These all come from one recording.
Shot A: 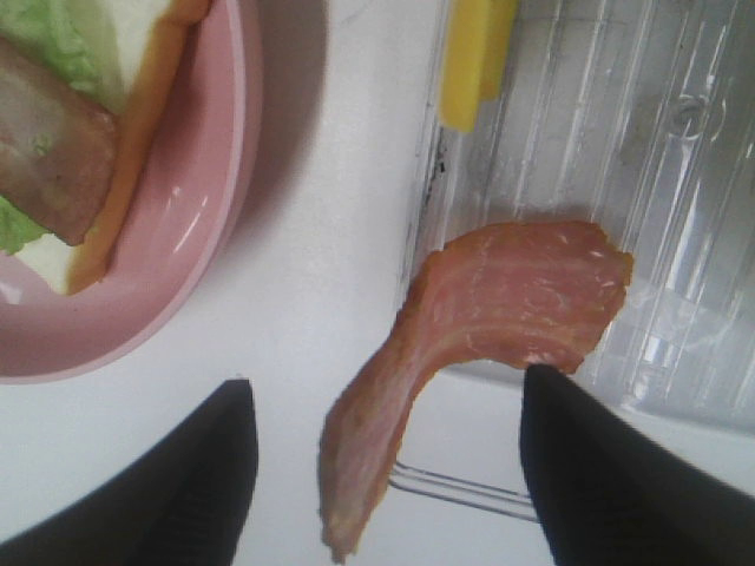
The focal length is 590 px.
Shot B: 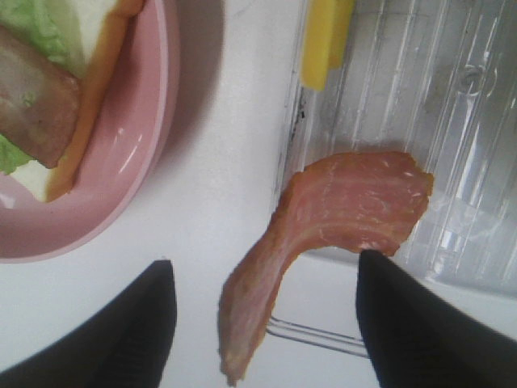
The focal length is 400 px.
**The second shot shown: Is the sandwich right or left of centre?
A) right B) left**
B

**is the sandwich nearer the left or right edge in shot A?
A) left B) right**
A

